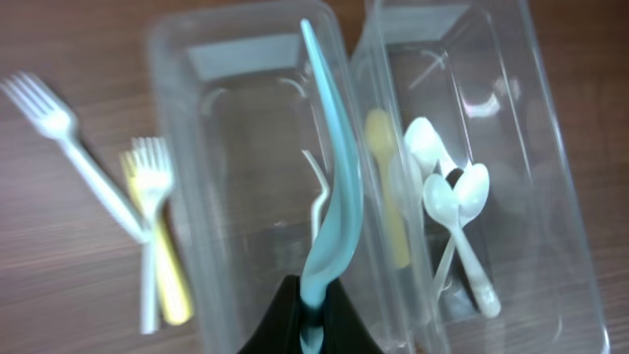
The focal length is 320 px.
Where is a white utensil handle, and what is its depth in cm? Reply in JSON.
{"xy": [116, 203], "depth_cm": 28.9}
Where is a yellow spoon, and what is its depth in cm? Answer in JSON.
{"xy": [378, 128], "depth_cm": 32.9}
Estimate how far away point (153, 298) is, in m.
0.29
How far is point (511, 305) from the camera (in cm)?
33.3
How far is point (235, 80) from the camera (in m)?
0.32
